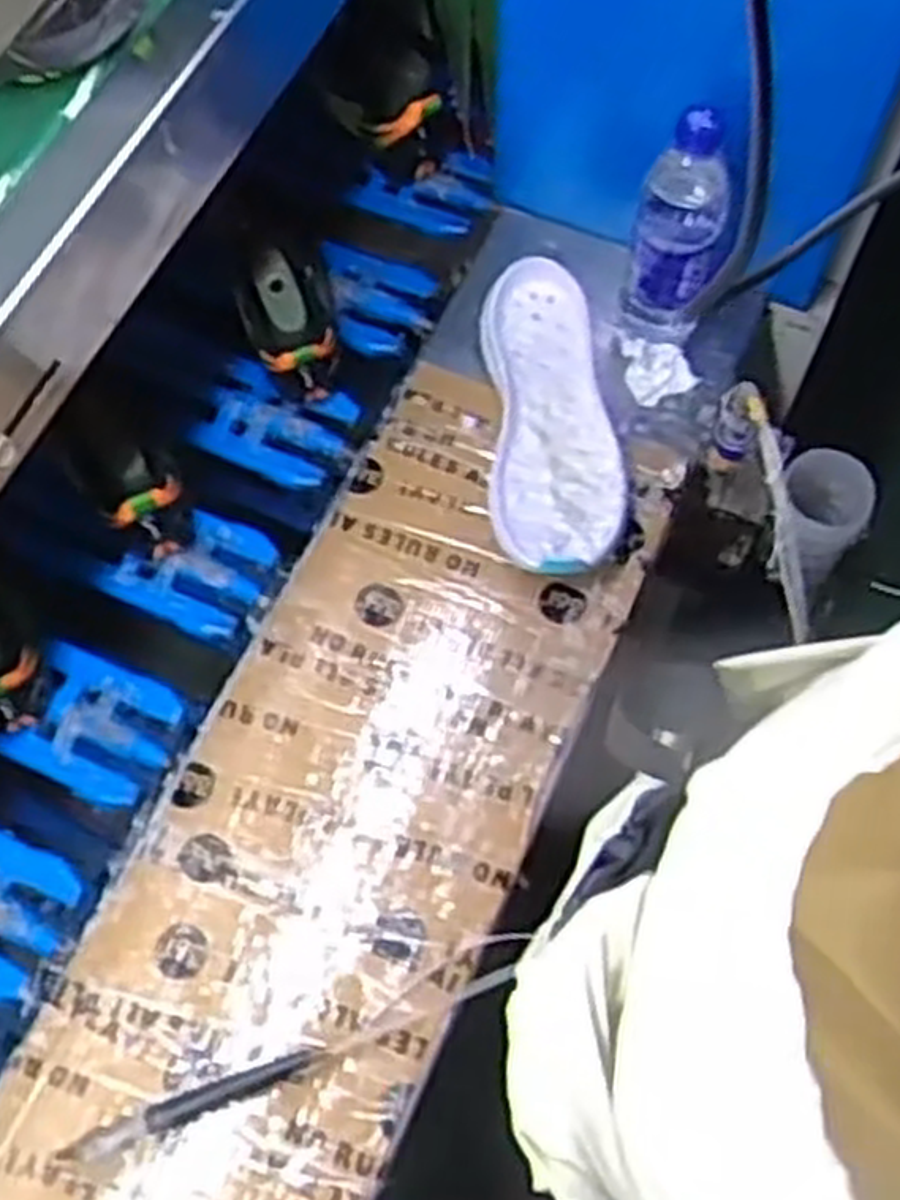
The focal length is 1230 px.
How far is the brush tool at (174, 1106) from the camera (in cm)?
74.6
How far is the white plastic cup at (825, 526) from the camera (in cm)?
103.6
